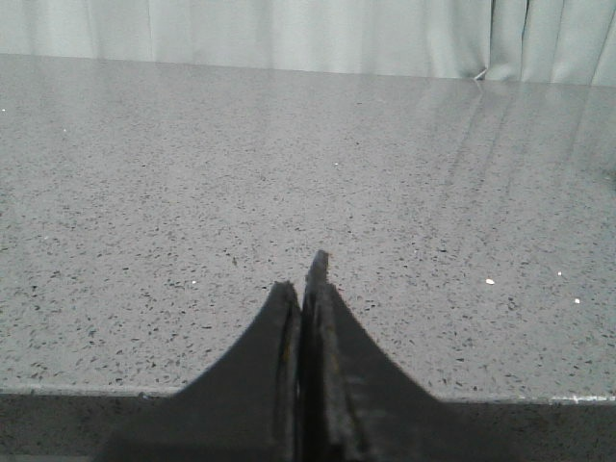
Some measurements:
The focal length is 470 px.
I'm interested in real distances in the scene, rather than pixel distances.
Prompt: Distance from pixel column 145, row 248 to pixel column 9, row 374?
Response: 3.9 inches.

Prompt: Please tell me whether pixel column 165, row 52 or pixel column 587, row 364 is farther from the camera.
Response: Pixel column 165, row 52.

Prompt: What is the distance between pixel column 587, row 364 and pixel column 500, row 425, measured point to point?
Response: 2.1 inches.

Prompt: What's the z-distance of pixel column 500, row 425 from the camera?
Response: 7.6 inches.

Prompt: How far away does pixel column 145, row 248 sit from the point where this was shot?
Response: 10.8 inches.

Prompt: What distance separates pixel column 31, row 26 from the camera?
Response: 28.5 inches.

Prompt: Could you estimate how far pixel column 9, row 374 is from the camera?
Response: 7.4 inches.

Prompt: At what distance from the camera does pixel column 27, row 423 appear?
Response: 7.3 inches.

